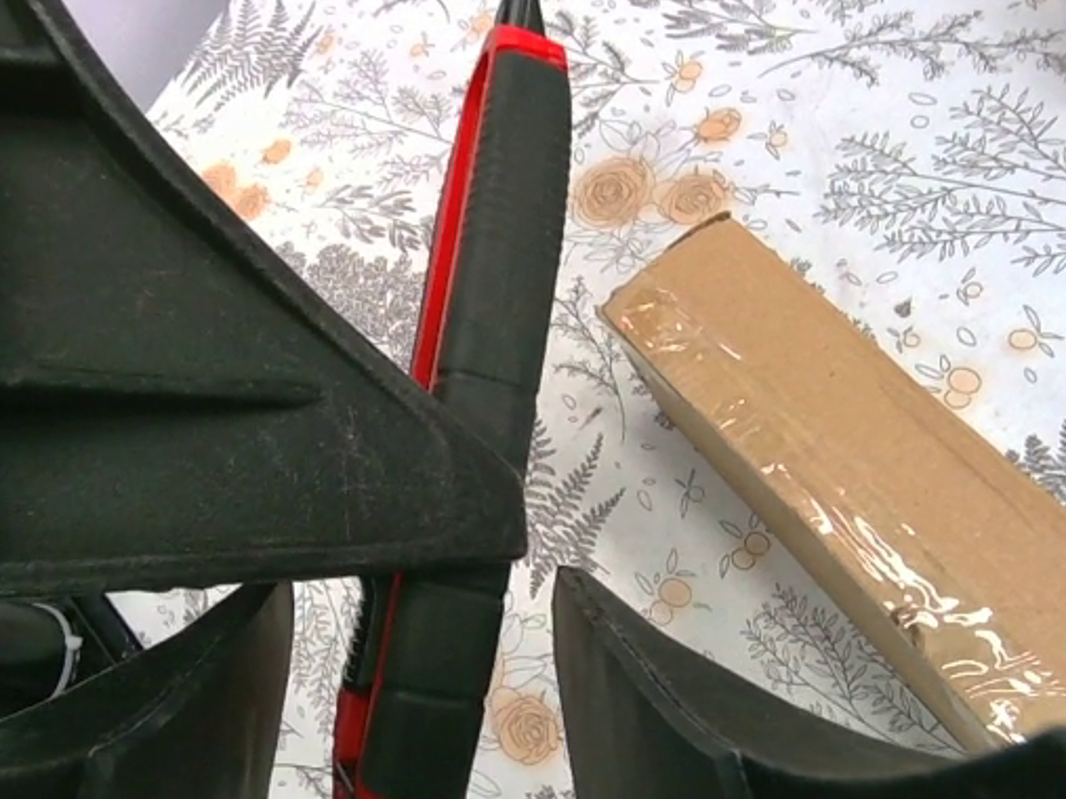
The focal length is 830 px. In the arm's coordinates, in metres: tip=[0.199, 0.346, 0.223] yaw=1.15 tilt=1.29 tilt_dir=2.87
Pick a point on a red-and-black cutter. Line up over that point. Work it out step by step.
Red-and-black cutter: at (425, 636)
Where the gripper would land: (422, 588)
Gap right in the picture ~ 0.015 m
Gap up in the picture ~ -0.015 m
Picture right, in the arm's axes = (cos(yaw), sin(yaw)) = (cos(1.15), sin(1.15)) = (0.408, 0.913)
Picture up, in the arm's axes = (-sin(yaw), cos(yaw)) = (-0.913, 0.408)
Move = gap right * picture right + gap up * picture up = 0.015 * (0.408, 0.913) + (-0.015) * (-0.913, 0.408) = (0.020, 0.008) m
Target = tip + move = (0.199, 0.346) + (0.020, 0.008) = (0.219, 0.354) m
Length of the move = sqrt(0.020**2 + 0.008**2) = 0.022 m
Lined up to begin with (within 0.02 m)? 0.022 >= 0.02, so no
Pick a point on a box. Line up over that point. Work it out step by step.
Box: at (949, 558)
Where the gripper would land: (422, 588)
Gap right in the picture ~ 0.093 m
Gap up in the picture ~ 0.023 m
Picture right, in the arm's axes = (cos(yaw), sin(yaw)) = (cos(1.15), sin(1.15)) = (0.408, 0.913)
Picture up, in the arm's axes = (-sin(yaw), cos(yaw)) = (-0.913, 0.408)
Move = gap right * picture right + gap up * picture up = 0.093 * (0.408, 0.913) + 0.023 * (-0.913, 0.408) = (0.017, 0.094) m
Target = tip + move = (0.199, 0.346) + (0.017, 0.094) = (0.216, 0.440) m
Length of the move = sqrt(0.017**2 + 0.094**2) = 0.096 m
Lined up to begin with (within 0.02 m)? 0.096 >= 0.02, so no
